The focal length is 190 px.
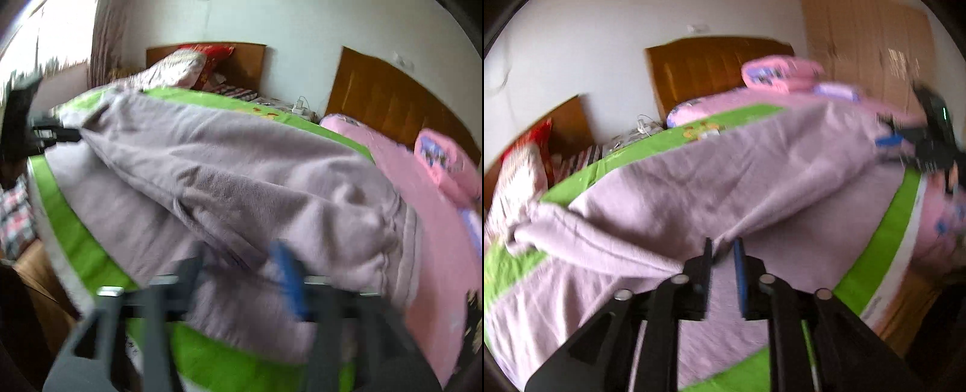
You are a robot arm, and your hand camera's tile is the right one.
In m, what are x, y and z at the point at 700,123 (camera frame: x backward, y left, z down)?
(-0.554, 0.071, -0.239)

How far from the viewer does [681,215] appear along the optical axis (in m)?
0.204

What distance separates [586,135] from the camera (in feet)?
3.738

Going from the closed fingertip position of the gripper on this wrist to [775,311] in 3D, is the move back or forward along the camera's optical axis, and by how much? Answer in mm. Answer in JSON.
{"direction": "back", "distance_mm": 74}

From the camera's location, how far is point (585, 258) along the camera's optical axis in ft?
0.561

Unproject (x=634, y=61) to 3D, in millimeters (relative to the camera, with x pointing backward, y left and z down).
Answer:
(-1068, 713, -1108)

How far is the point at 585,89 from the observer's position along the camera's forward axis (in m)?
0.956

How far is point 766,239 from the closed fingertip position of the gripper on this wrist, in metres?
0.082

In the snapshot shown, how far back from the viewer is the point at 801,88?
4.005 feet

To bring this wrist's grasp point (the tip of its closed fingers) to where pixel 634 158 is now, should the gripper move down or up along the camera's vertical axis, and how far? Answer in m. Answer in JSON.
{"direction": "up", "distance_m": 0.137}

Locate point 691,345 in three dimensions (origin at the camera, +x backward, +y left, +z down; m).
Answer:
(-0.120, 0.027, 0.124)

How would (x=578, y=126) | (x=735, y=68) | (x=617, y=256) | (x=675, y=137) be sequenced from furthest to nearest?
1. (x=735, y=68)
2. (x=578, y=126)
3. (x=675, y=137)
4. (x=617, y=256)

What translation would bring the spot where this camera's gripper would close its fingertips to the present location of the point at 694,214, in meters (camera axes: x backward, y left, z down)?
(-0.079, 0.033, -0.018)

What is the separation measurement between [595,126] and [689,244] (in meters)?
1.545

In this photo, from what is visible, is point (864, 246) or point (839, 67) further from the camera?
point (839, 67)

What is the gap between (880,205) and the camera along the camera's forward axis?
0.659ft

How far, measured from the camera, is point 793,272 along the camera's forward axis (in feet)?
0.532

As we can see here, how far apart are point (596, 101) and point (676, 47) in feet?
2.535

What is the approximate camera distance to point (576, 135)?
1080mm

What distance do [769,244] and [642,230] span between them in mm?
136

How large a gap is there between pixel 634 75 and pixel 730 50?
889 mm

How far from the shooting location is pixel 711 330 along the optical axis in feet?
0.430

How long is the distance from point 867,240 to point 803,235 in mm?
88

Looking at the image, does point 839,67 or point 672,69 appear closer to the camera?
point 672,69

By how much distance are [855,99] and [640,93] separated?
1802 millimetres

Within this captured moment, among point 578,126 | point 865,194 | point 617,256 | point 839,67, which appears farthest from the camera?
point 839,67

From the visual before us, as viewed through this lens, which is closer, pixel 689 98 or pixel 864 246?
pixel 864 246
